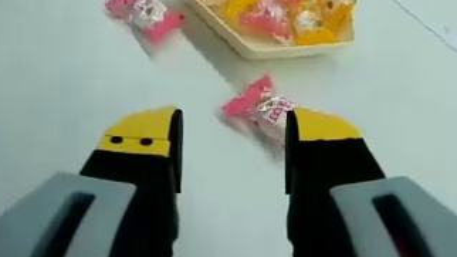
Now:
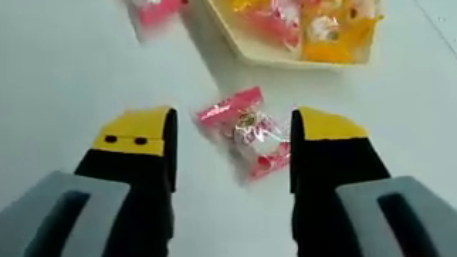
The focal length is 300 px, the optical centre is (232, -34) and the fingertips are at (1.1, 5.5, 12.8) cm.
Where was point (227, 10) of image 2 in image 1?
[225, 17]
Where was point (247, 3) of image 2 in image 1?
[239, 9]
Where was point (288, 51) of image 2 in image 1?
[282, 44]
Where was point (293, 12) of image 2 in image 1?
[279, 10]
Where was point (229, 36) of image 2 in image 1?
[233, 37]
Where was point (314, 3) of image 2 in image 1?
[295, 1]
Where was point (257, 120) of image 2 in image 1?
[275, 103]
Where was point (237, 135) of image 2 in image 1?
[260, 118]
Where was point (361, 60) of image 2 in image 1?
[346, 39]
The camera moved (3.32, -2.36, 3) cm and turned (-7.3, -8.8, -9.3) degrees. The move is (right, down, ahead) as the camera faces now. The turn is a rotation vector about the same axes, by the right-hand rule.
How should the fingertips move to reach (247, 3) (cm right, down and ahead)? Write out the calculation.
In image 1: (239, 9)
Lens distortion: small
Without the rotation = (239, 9) rotated by (7.3, 8.8, 9.3) degrees = (281, -25)
Parallax in x = 281 - 247 = 34 px
Pixels from centre = 281 - 232 = 49 px
Depth = (focal length * move right - pixels from centre * move ahead) / parallax = (300 * 3.32 - 49 * 3) / 34 = (996 - 147) / 34 = 849 / 34 = 25.0 cm
Right of the camera = (x - centre x) * depth / focal length = (247 - 232) * 25.0 / 300 = 1.2 cm
Down from the camera = (y - centre y) * depth / focal length = (3 - (-34)) * 25.0 / 300 = 3.1 cm
Offset = (right, down, depth) - fingertips = (1.2, 3.1, 25.0) - (1.1, 5.5, 12.8) = (0.1, -2.4, 12.2) cm
Between the fingers? no
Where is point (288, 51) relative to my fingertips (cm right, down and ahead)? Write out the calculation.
In image 1: (282, 44)
Lens distortion: small
Without the rotation = (282, 44) rotated by (7.3, 8.8, 9.3) degrees = (318, 17)
Parallax in y = 17 - 51 = -34 px
Pixels from centre = 17 - (-34) = 51 px
Depth = (focal length * move down - pixels from centre * move ahead) / parallax = (300 * (-2.36) - 51 * 3) / (-34) = (-708 - 153) / (-34) = -861 / (-34) = 25.3 cm
Right of the camera ~ 5.0 cm
Down from the camera ~ 7.5 cm
Offset = (right, down, depth) - fingertips = (5.0, 7.5, 25.3) - (1.1, 5.5, 12.8) = (3.9, 2.0, 12.5) cm
Between the fingers? no
